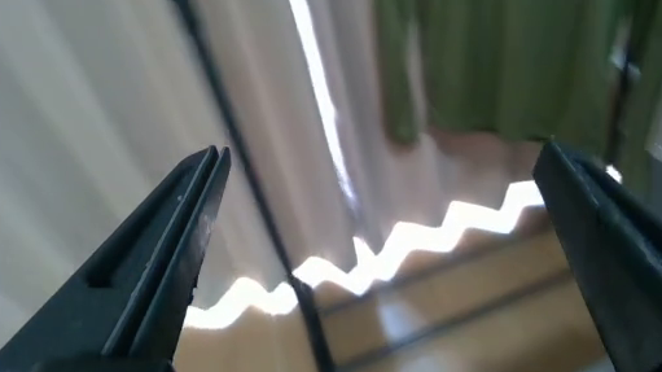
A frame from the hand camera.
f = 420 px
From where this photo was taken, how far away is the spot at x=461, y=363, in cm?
Depth: 91.6 centimetres.
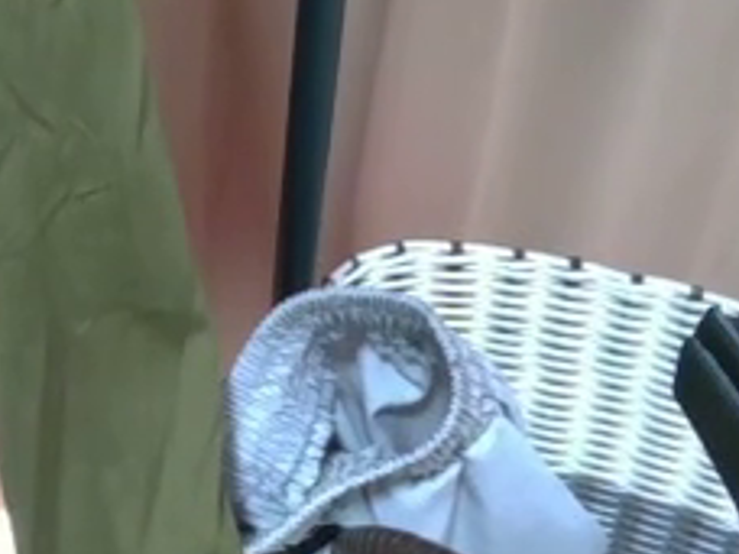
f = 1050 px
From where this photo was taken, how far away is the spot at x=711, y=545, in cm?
Depth: 70.6 centimetres.
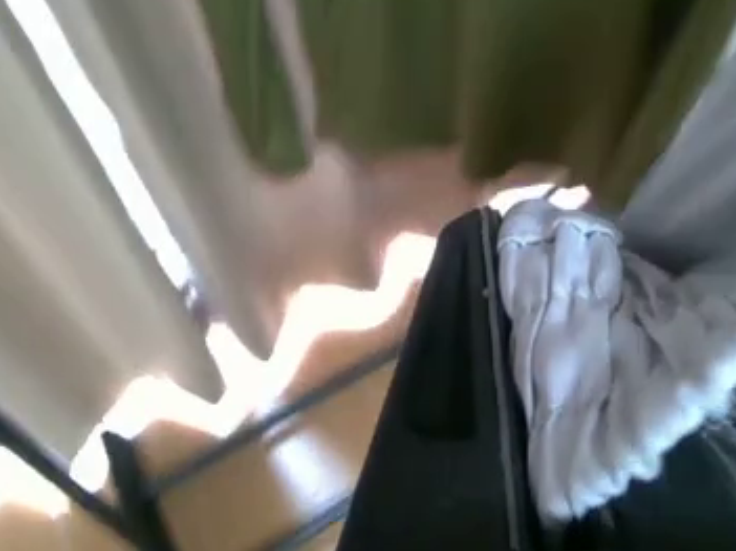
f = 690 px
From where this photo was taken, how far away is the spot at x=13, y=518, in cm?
Depth: 101.1 centimetres.
